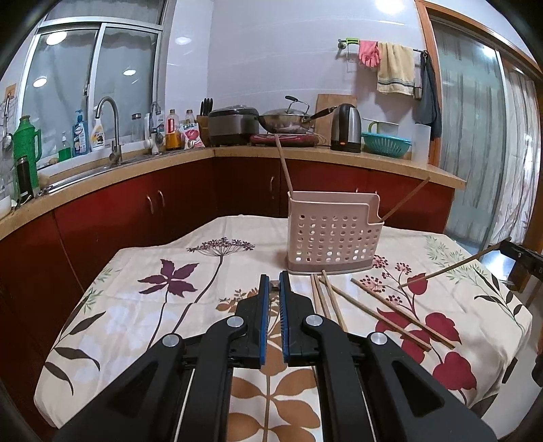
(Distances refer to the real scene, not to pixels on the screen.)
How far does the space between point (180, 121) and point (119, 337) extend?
127.6cm

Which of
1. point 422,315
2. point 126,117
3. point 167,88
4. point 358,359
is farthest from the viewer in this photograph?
point 167,88

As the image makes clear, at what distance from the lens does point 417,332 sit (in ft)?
0.782

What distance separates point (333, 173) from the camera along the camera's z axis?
755 millimetres

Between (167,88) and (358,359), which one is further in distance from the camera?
(167,88)

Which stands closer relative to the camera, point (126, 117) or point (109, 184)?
point (109, 184)

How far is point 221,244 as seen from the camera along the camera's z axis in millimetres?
513

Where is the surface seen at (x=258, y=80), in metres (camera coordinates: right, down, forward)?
(-0.108, -1.071, 1.227)

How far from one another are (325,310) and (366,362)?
0.258m

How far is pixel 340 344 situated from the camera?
65 millimetres

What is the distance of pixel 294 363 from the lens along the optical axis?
67mm

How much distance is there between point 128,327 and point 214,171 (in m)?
0.876

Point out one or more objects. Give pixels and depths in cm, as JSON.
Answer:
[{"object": "pink perforated holder", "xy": [334, 235], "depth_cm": 35.5}, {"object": "tablecloth", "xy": [153, 306], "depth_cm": 29.3}, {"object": "loose chopsticks", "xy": [397, 309], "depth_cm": 28.7}]

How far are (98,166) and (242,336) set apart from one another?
126.2 cm

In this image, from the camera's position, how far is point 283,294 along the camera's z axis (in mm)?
103

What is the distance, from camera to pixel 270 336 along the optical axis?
0.866 feet

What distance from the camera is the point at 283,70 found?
44.38 inches

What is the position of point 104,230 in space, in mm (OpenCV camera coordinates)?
(-556, 5, 521)
